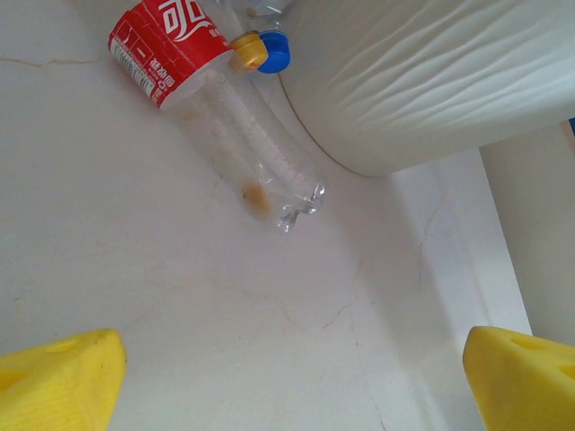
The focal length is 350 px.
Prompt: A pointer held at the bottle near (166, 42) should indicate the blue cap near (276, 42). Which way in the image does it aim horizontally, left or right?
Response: right

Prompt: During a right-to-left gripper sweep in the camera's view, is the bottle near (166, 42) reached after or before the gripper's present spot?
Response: after

